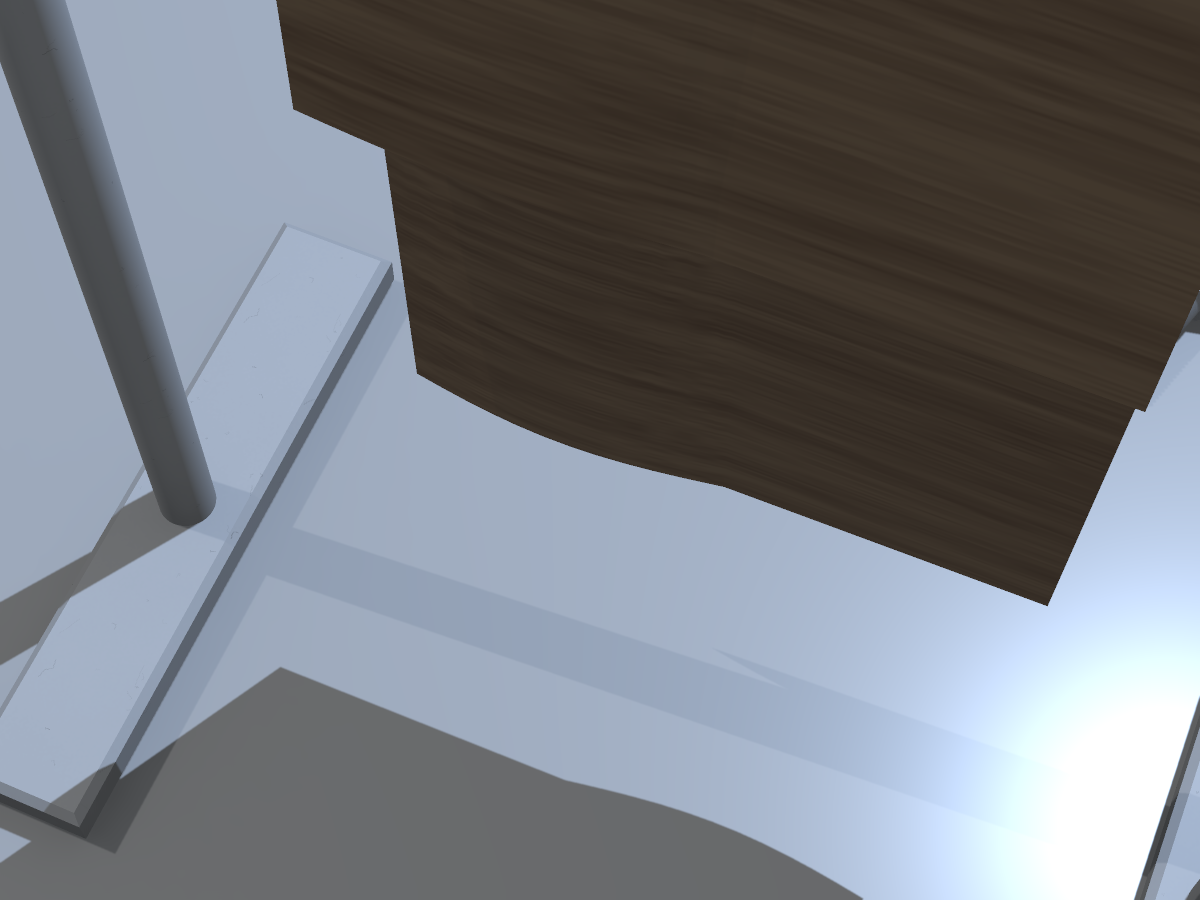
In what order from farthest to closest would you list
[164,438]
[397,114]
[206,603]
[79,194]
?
[206,603], [164,438], [79,194], [397,114]

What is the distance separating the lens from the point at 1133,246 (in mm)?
299

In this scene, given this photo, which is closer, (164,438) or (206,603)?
(164,438)

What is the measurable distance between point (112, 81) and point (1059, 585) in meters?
0.280

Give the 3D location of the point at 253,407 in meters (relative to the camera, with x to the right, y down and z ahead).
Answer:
(-0.083, -0.010, 0.556)

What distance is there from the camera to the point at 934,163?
0.301 meters

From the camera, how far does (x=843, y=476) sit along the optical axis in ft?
1.431

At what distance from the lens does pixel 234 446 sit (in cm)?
55.1

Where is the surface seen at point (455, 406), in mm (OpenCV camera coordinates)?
(-36, -11, 570)

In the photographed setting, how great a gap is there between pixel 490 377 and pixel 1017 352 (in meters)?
0.149

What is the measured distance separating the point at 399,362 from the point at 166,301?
6.2 cm

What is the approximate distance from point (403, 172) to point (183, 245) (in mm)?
202

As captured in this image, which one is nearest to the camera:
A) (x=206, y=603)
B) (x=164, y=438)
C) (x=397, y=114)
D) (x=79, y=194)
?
(x=397, y=114)

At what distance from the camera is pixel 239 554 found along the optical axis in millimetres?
547

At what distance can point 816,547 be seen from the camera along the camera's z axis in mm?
553

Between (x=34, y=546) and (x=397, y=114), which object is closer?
(x=397, y=114)

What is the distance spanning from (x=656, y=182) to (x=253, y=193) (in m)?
0.289

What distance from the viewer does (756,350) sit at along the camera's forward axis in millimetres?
408

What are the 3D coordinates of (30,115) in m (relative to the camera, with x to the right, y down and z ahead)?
(-0.098, -0.058, 0.400)

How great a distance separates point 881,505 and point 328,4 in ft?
0.540

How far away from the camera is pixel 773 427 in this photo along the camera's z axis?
0.430m

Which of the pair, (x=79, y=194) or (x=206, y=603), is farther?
(x=206, y=603)

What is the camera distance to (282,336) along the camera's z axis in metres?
0.565
